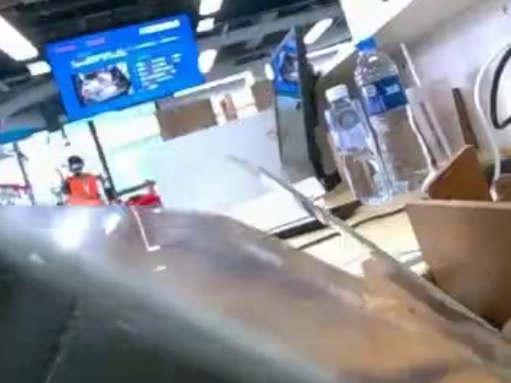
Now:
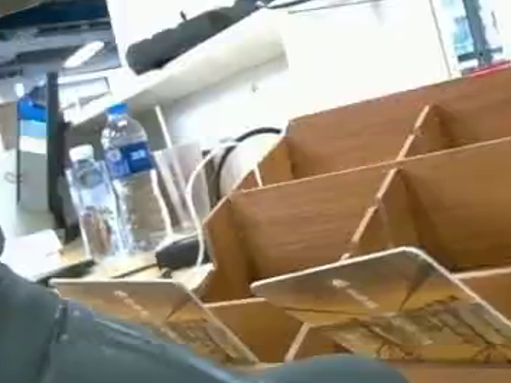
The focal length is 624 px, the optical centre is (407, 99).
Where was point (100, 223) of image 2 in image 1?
[362, 164]
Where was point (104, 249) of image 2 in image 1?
[368, 190]
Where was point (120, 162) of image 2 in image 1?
[376, 98]
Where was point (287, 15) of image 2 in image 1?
out of view
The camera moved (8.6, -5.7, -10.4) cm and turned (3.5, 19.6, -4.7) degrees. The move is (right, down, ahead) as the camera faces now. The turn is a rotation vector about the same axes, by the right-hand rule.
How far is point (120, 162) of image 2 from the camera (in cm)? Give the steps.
Match in image 1: (376, 98)
Lens distortion: small
Without the rotation = (376, 98) rotated by (-3.5, -19.6, 4.7) degrees = (148, 126)
Parallax in y = 126 - 162 = -36 px
Pixels from centre = 126 - 99 = 27 px
Depth = (focal length * move down - pixels from centre * move ahead) / parallax = (624 * (-5.7) - 27 * (-10.4)) / (-36) = (-3556.8 - (-280.8)) / (-36) = -3276 / (-36) = 91.0 cm
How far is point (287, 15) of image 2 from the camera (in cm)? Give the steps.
Match in image 1: out of view, so can't triangulate
Depth ~ 57.4 cm
